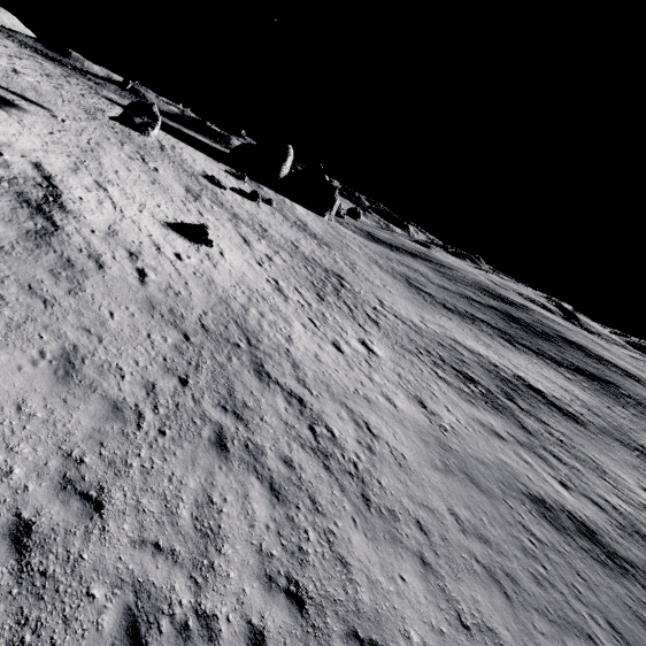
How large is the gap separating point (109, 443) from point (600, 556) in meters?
17.0

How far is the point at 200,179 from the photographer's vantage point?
32.6m

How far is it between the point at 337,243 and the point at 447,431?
37.4 meters

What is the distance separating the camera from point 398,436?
14340 millimetres

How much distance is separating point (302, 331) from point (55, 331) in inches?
423

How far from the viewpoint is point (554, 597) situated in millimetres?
10919

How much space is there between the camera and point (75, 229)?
13.3m

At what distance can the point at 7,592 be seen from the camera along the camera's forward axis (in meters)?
4.98

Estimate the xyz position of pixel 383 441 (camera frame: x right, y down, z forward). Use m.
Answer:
(2.16, 4.26, 13.40)

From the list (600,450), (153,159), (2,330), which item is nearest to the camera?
(2,330)

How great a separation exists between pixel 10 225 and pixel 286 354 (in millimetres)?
10121

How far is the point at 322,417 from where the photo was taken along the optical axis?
41.4 ft

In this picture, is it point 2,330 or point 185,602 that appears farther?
point 2,330

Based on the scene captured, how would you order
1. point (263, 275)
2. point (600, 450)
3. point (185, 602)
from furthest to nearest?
point (600, 450), point (263, 275), point (185, 602)

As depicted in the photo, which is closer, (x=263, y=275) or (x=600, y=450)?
(x=263, y=275)

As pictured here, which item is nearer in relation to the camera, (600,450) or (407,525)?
(407,525)

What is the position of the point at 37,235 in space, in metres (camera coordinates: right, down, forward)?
(-9.26, -2.86, 11.59)

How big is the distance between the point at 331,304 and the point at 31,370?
18.6 meters

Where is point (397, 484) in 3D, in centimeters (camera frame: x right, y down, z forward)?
(230, 503, 1169)

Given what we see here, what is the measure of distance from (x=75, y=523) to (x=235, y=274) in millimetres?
14517

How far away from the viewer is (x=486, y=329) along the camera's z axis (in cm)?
4706

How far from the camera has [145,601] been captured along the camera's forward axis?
5.76m

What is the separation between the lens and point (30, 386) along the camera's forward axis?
7.46 meters
